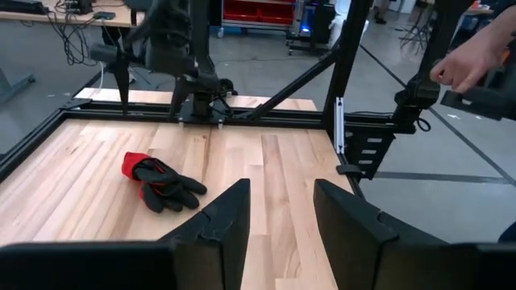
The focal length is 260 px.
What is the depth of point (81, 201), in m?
0.491
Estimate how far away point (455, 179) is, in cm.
198.4
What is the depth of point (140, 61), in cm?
37.8
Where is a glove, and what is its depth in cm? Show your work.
Pixel: (167, 186)
Endpoints: (147, 205), (169, 167)
Size in the image = sqrt((169 - 147)**2 + (205 - 167)**2) = 44 px
Actual size ~ 8.3 cm
Depth = focal length * actual size / size in the image = 260 * 8.3 / 44 = 49.0 cm
